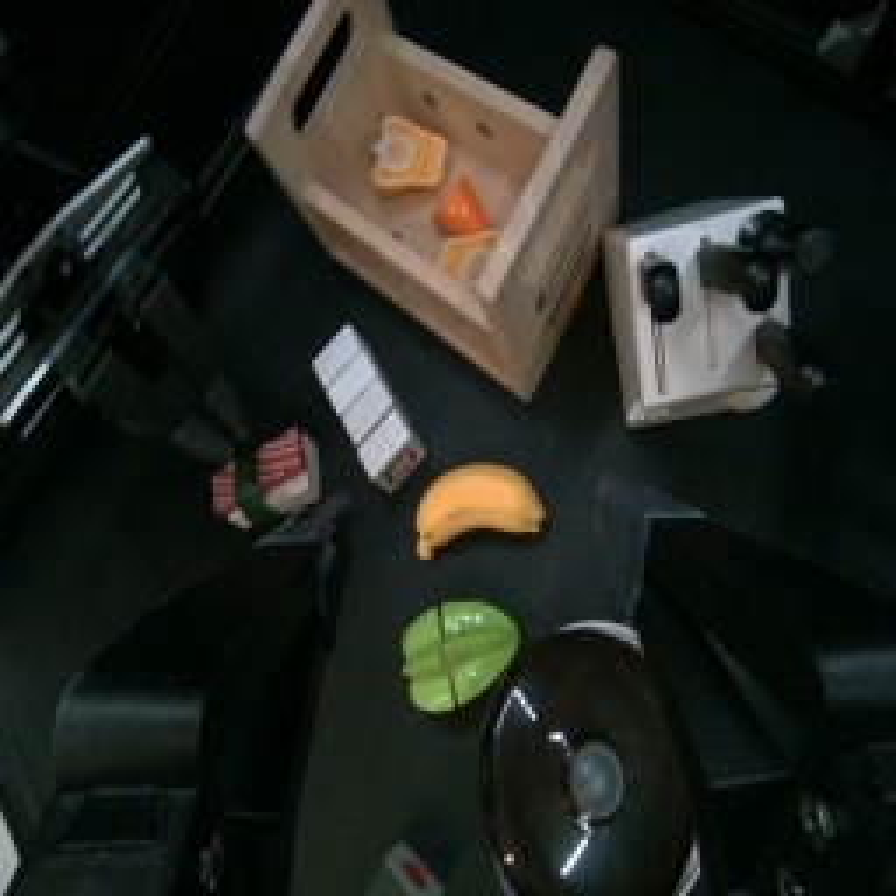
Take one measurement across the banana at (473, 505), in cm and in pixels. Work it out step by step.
True size: about 8.5 cm
Edges: (413, 521), (532, 491)
Apparent size = sqrt((532 - 413)^2 + (521 - 491)^2) = 123 px
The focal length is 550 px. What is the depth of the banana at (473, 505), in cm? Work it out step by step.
Distance = focal length * true size / apparent size = 550 * 8.5 / 123 = 38.0 cm
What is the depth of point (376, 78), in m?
0.431
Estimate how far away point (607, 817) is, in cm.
26.9
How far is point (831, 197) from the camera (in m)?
0.374
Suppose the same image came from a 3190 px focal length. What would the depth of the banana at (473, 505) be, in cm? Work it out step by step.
Distance = focal length * true size / apparent size = 3190 * 8.5 / 123 = 220.4 cm
